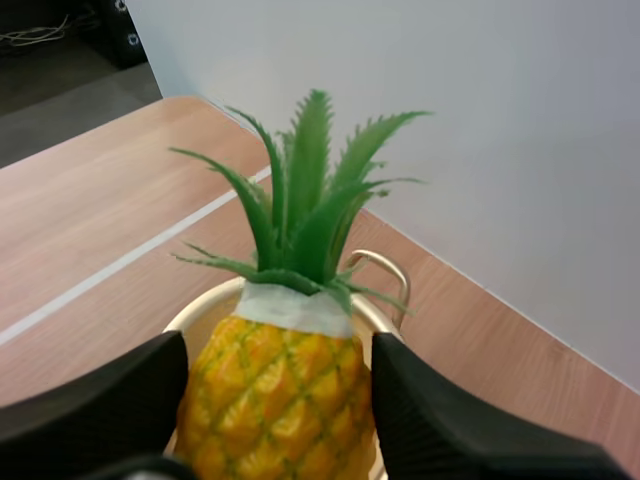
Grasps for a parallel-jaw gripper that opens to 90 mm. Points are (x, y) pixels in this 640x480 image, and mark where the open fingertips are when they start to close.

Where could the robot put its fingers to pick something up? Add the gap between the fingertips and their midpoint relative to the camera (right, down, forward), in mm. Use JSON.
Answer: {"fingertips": [[336, 288], [370, 263]], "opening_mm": 35, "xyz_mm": [23, 24, 287]}

